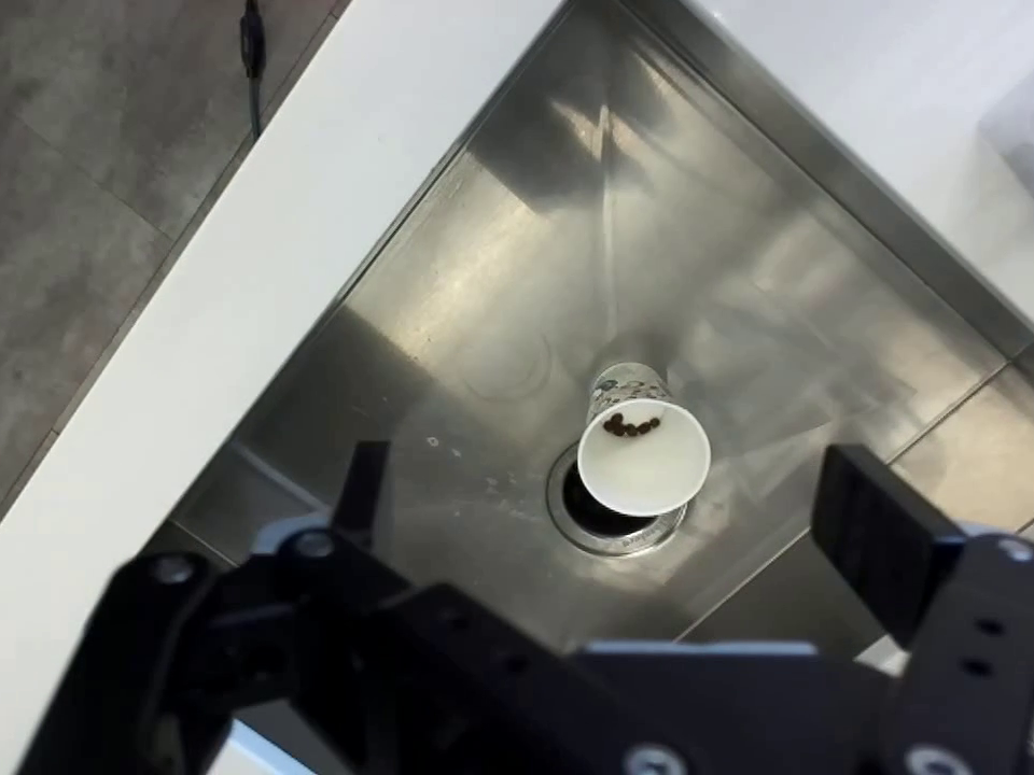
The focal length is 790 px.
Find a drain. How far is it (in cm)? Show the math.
Pixel: (612, 534)
Edge pixels: (547, 480), (660, 541)
Apparent size = sqrt((660 - 547)^2 + (541 - 480)^2) = 128 px
True size ≈ 11.4 cm
Depth = focal length * true size / apparent size = 790 * 11.4 / 128 = 70.4 cm
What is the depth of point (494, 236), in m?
0.616
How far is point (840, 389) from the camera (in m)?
0.632
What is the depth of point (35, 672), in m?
0.588
